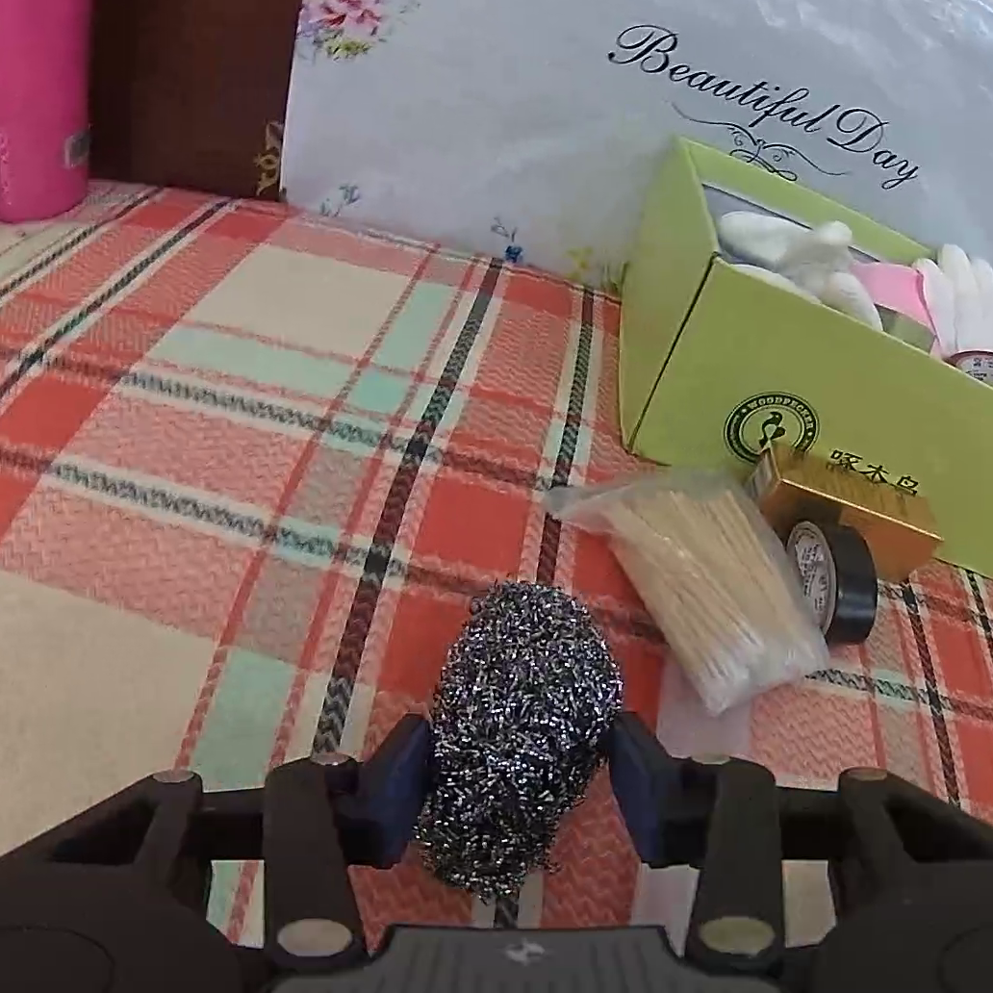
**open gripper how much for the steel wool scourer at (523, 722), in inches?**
1.4 inches.

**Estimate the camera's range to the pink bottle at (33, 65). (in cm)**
23.1 centimeters.

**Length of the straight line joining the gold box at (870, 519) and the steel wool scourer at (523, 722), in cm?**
17.5 centimeters.

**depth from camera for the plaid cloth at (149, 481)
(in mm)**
200 millimeters.

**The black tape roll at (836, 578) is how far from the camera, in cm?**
21.9 centimeters.

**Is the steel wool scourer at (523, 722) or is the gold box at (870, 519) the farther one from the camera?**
The gold box.

